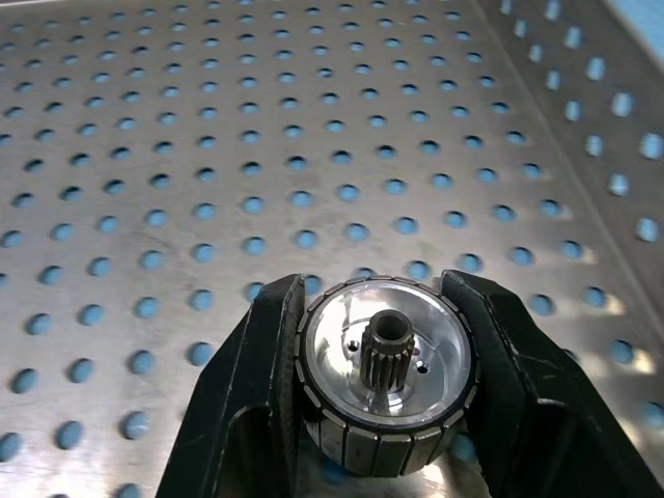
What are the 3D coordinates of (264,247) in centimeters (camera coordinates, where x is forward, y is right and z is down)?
(12.6, -1.9, -0.1)

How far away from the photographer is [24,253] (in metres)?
0.13

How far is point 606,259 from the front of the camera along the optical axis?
12.0 cm

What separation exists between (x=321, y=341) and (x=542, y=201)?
0.305 ft

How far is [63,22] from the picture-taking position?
19.4 centimetres

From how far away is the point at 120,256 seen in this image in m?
0.13

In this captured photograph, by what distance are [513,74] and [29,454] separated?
0.20 m

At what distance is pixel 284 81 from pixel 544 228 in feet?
0.37

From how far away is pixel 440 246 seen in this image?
0.12m

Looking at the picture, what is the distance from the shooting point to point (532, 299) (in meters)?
0.12

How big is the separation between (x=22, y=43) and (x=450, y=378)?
232 mm

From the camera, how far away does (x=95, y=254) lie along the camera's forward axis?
126 mm

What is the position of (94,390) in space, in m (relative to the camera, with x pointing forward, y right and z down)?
(0.105, -0.060, 0.037)

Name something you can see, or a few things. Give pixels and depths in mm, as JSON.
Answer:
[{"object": "metal roller", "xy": [387, 369], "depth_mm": 74}]

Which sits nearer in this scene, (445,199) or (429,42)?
(445,199)

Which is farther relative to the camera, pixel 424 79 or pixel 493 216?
pixel 424 79

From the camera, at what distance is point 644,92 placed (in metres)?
0.12

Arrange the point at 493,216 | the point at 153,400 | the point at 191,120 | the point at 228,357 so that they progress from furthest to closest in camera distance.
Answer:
the point at 191,120 → the point at 493,216 → the point at 153,400 → the point at 228,357
